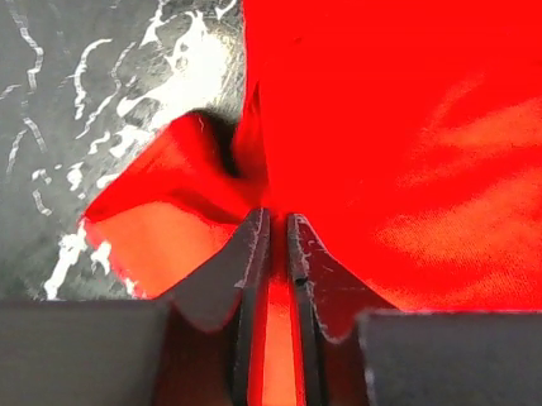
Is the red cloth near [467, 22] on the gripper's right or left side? Right.
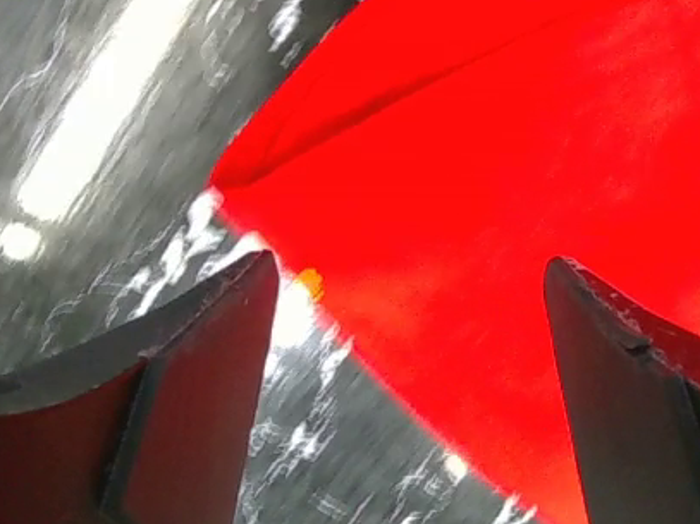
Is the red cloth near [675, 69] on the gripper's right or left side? Right.
